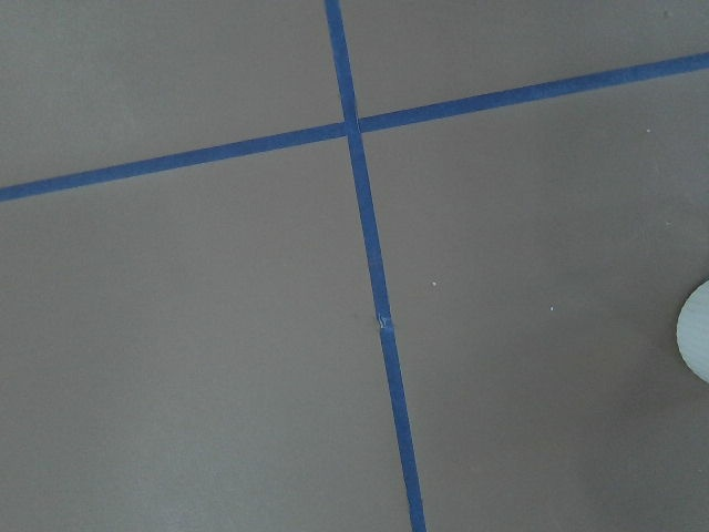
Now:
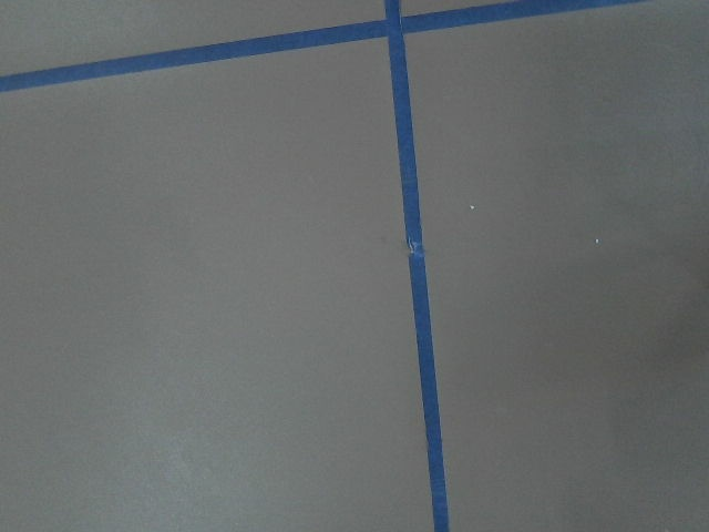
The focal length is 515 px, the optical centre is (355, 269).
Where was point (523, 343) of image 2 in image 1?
[491, 406]
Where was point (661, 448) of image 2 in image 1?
[629, 499]
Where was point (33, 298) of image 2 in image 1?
[39, 385]
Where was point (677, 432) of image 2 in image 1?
[642, 484]
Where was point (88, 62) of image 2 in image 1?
[80, 171]
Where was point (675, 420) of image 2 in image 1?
[639, 472]
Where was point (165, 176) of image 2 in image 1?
[154, 269]
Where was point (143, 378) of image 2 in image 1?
[142, 455]
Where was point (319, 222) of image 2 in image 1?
[296, 304]
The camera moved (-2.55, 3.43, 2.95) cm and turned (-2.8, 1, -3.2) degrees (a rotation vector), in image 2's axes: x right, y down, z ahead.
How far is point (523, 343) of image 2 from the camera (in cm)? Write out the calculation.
Same point in image 1: (491, 406)
Lens distortion: small
Corrected for the turn = (491, 406) rotated by (2.8, -1, 3.2) degrees = (473, 386)
Shift in x = 473 - 523 = -50 px
Pixels from centre = 473 - 355 = 118 px
Depth = (focal length * move right - pixels from centre * move ahead) / shift = (515 * (-2.55) - 118 * 2.95) / (-50) = (-1313.25 - 348.1) / (-50) = -1661.35 / (-50) = 33.2 cm
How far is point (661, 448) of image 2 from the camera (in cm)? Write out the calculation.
Same point in image 1: (629, 499)
Lens distortion: small
Corrected for the turn = (629, 499) rotated by (2.8, -1, 3.2) degrees = (600, 482)
Shift in x = 600 - 661 = -61 px
Pixels from centre = 600 - 355 = 245 px
Depth = (focal length * move right - pixels from centre * move ahead) / shift = (515 * (-2.55) - 245 * 2.95) / (-61) = (-1313.25 - 722.75) / (-61) = -2036 / (-61) = 33.4 cm
